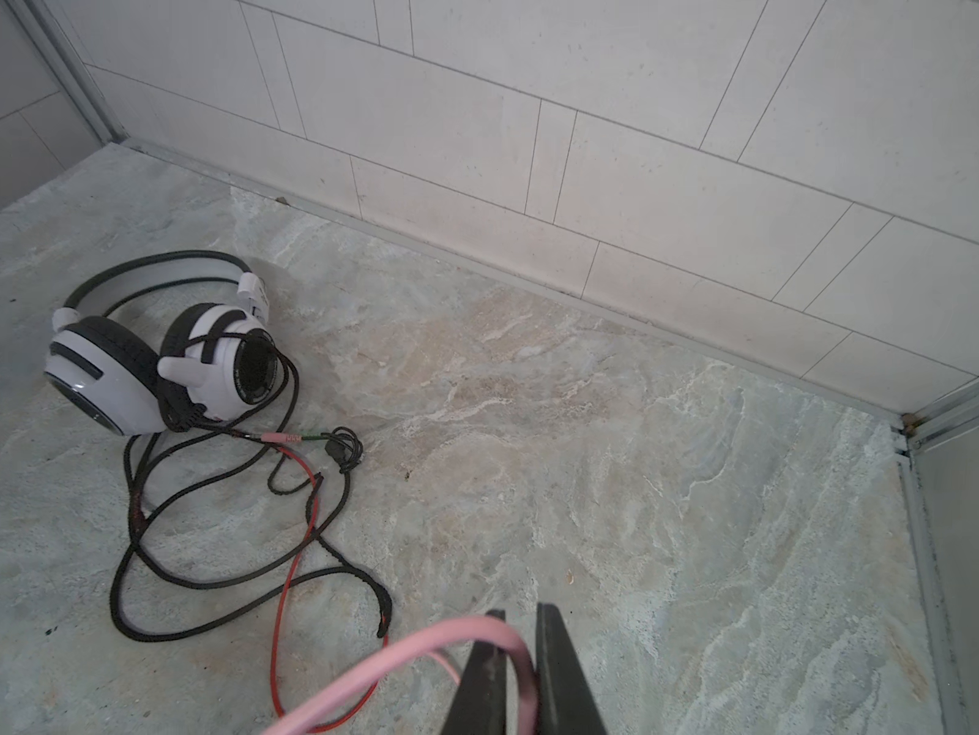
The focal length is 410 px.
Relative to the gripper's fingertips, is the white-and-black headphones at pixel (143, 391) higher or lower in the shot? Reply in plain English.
The white-and-black headphones at pixel (143, 391) is higher in the shot.

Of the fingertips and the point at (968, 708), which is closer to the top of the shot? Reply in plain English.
The fingertips are nearer the top of the shot than the point at (968, 708).

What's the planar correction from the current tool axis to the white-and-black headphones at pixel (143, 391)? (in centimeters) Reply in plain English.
Move 29.9 cm left and 5.8 cm down.

